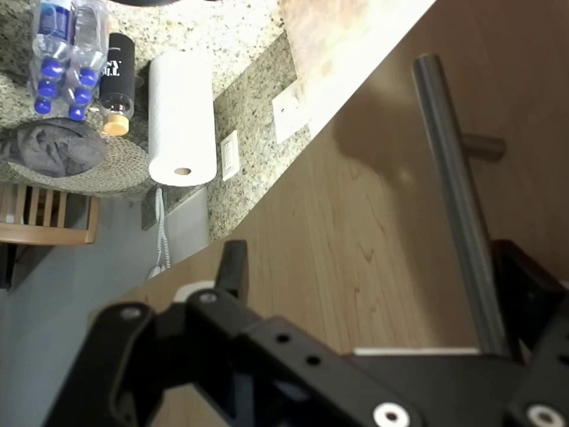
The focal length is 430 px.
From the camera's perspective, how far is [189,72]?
3.424 ft

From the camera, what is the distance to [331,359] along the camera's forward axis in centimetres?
8.5

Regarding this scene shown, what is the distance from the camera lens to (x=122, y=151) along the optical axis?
1.231 metres

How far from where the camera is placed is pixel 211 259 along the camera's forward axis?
544 millimetres

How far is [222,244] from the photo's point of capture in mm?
521

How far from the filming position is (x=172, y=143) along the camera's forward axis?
97.1 cm

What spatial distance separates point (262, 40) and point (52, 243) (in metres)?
1.131

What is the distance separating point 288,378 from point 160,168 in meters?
0.973

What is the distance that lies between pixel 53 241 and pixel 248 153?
0.987 meters

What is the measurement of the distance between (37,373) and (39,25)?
2.421 m

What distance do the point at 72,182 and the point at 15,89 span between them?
1.505 feet

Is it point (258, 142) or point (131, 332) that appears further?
point (258, 142)

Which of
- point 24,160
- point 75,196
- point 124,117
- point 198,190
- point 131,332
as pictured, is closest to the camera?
point 131,332

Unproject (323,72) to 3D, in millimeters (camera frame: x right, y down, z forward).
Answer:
(73, -266, 821)

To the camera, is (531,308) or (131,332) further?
(531,308)

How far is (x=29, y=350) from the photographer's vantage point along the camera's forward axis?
2.799 metres

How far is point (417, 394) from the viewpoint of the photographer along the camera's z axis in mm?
84

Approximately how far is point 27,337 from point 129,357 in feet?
11.066

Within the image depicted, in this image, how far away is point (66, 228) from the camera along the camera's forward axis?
1680mm

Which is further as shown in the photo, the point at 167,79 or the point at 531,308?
the point at 167,79

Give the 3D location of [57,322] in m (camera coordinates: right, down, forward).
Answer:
(-1.235, 0.594, 2.375)

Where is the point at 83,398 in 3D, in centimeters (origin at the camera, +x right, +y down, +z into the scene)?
(-3.7, 3.4, 8.1)

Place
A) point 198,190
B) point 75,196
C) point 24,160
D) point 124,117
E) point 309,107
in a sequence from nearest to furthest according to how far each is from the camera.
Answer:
point 309,107 → point 124,117 → point 24,160 → point 198,190 → point 75,196
